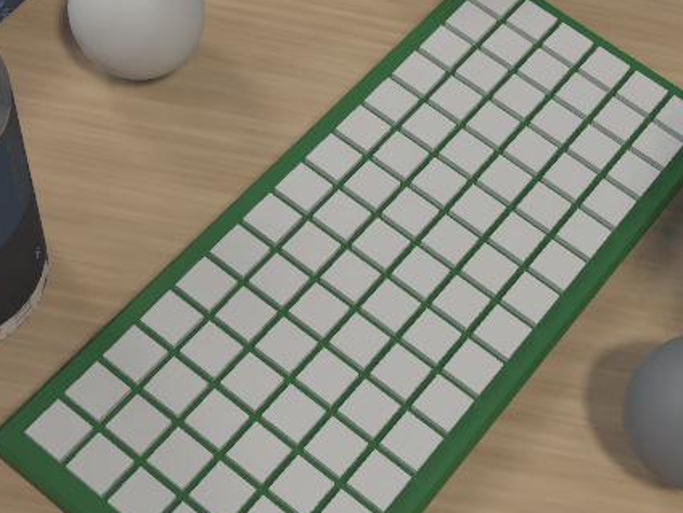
How far is the keyboard at pixel 359,319 from me, looking through this camera?
A. 193.2 centimetres B. 71.7 centimetres C. 43.7 centimetres D. 117.7 centimetres
-> C
Distance of the surface at 498,402 from the lens?
A. 358.7 centimetres B. 176.7 centimetres C. 42.9 centimetres D. 87.1 centimetres
-> C
So how far away from us is the surface at 532,219 in this picture?
A. 46.8 centimetres B. 67.3 centimetres
-> A
Is the surface at 622,126 further away from the camera than the surface at 254,481?
A. Yes B. No
-> A
I'd like the distance from the camera to the surface at 597,139.
A. 86.3 centimetres B. 49.0 centimetres
-> B
